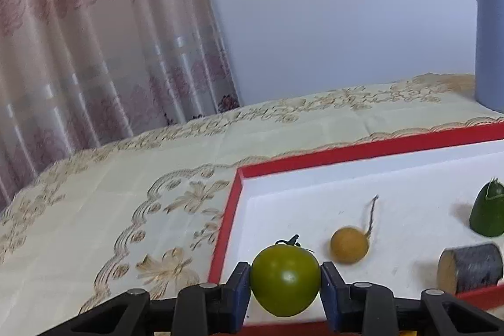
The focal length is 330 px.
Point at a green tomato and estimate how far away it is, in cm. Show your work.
Pixel: (286, 280)
Endpoints: (255, 298), (316, 258)
Span in pixels = sqrt((316 - 255)^2 + (298 - 258)^2) = 73 px
Physical span: about 3.1 cm
Distance from the camera = focal length * physical span / span in pixels = 330 * 3.1 / 73 = 14.0 cm
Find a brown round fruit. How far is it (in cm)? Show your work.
Pixel: (348, 245)
Endpoints: (329, 245), (369, 245)
Span in pixels = 369 - 329 = 40 px
Physical span: about 2.8 cm
Distance from the camera = focal length * physical span / span in pixels = 330 * 2.8 / 40 = 23.1 cm
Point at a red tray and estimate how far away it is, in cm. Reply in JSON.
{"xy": [376, 151], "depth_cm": 31.6}
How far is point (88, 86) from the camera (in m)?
0.833
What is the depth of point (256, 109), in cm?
59.2
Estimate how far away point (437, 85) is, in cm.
53.9
